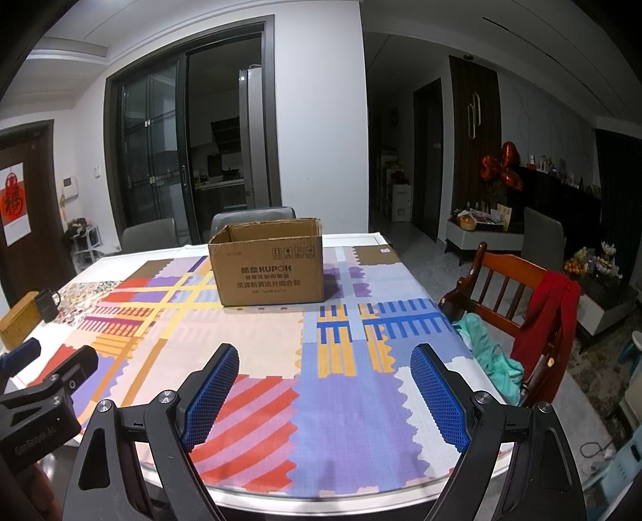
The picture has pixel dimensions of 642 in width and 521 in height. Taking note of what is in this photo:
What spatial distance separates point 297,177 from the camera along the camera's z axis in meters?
1.546

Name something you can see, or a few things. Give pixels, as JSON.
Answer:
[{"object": "wooden chair", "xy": [514, 305]}]

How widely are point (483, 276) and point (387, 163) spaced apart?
8.461 ft

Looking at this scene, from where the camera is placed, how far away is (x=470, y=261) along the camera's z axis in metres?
2.345

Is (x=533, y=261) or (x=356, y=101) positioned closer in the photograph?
(x=533, y=261)

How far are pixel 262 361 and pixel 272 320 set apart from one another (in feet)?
0.377

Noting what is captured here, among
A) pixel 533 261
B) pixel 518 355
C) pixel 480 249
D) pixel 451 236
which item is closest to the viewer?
pixel 518 355

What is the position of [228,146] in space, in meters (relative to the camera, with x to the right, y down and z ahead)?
(-1.558, -2.098, 3.378)

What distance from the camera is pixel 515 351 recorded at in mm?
522

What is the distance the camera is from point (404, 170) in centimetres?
358.4

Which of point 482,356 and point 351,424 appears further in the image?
point 482,356

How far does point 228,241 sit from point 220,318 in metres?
0.198

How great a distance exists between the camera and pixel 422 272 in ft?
7.237

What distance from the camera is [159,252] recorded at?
91.2 cm

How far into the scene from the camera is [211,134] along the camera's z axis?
3.082 m

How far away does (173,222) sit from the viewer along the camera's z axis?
1.028 metres

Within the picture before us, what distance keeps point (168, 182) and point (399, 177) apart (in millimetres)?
3238

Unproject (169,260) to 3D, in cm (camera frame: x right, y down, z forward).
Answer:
(-59.7, -6.0, 81.8)
